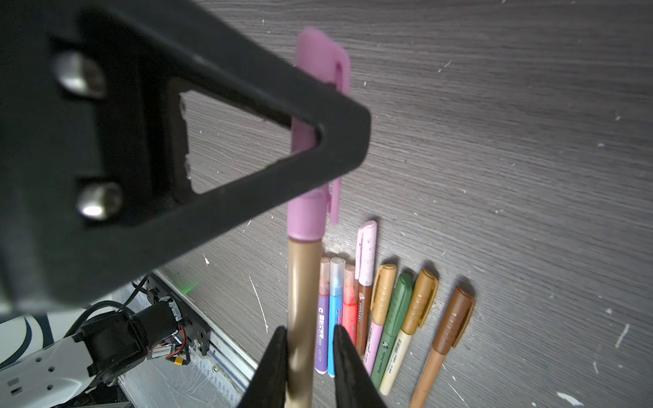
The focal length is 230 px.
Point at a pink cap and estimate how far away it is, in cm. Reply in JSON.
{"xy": [366, 241], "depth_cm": 20.8}
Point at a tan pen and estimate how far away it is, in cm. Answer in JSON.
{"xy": [459, 312], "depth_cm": 18.1}
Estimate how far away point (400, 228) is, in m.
0.20
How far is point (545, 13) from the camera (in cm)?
13.6
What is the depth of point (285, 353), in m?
0.08
